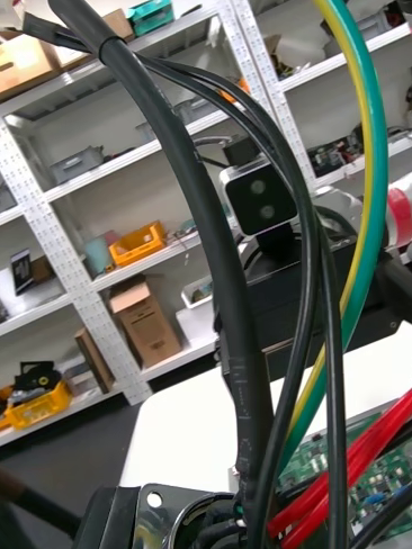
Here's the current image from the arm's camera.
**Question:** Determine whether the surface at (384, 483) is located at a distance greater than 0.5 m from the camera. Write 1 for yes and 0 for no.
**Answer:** 0

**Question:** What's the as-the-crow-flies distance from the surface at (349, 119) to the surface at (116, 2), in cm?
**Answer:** 154.1 cm

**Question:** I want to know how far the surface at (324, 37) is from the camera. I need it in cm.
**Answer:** 269.6 cm

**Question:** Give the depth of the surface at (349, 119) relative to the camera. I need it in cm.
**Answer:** 283.9 cm

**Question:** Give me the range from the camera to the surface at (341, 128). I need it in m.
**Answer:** 2.847 m

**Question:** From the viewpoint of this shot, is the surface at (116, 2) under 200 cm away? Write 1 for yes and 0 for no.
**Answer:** 0

